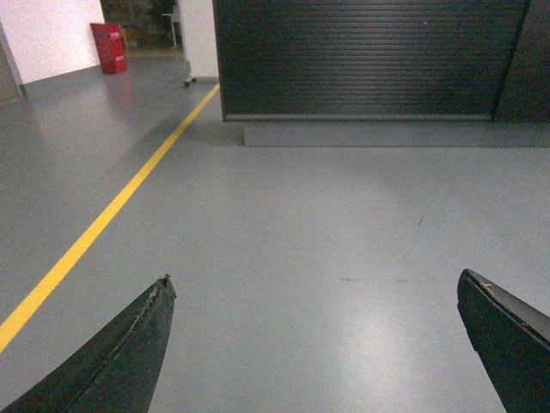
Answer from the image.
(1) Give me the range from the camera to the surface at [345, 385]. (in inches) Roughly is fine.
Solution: approx. 27 in
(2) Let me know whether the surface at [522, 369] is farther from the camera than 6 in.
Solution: no
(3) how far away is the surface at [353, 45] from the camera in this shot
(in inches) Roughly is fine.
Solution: approx. 62 in
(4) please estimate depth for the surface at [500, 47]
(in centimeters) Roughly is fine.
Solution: approx. 157 cm
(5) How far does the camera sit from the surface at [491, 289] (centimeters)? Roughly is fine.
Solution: approx. 9 cm
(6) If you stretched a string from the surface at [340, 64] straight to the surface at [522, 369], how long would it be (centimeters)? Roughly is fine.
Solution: approx. 171 cm
